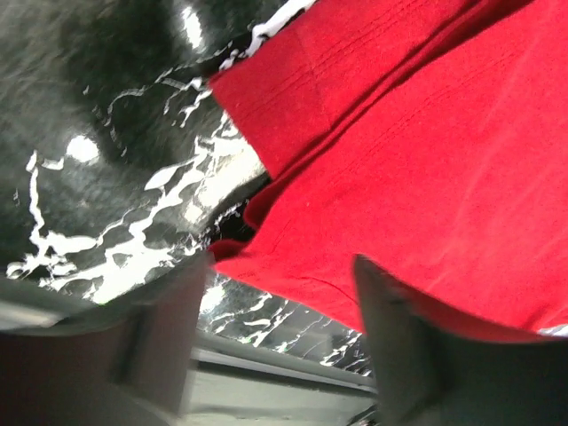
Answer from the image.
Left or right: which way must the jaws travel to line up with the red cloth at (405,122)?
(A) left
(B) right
B
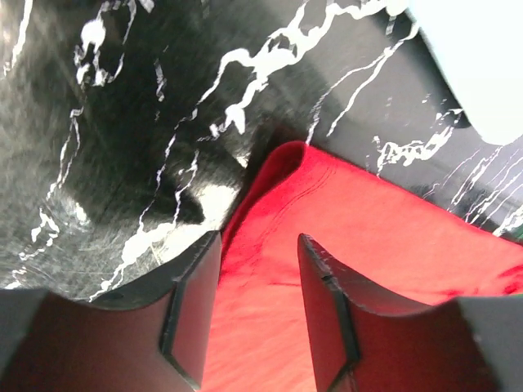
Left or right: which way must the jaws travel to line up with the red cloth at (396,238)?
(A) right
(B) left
A
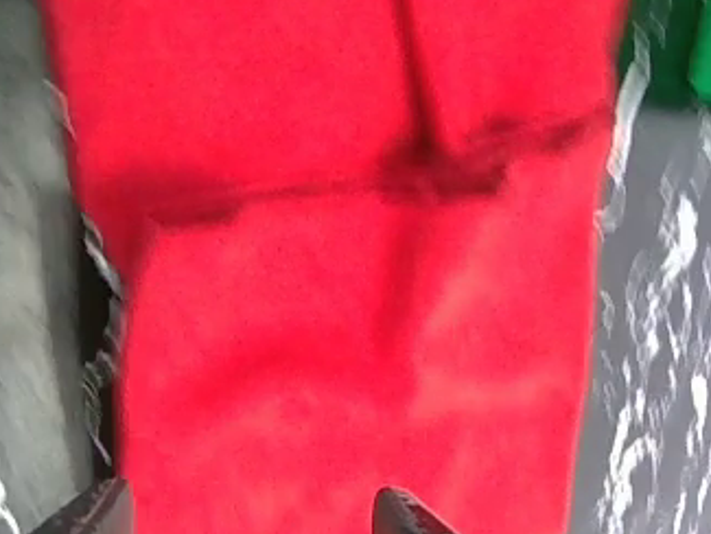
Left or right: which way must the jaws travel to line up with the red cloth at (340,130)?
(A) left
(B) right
B
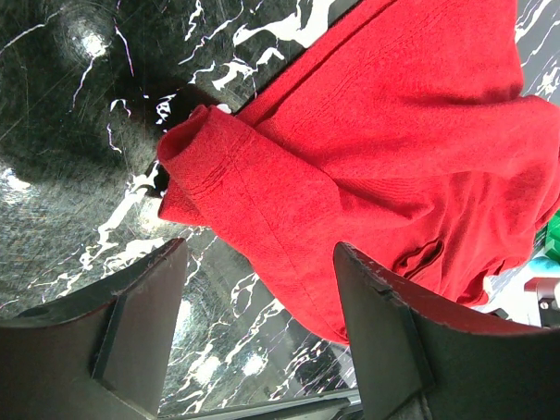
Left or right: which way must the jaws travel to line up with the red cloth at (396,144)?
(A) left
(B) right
B
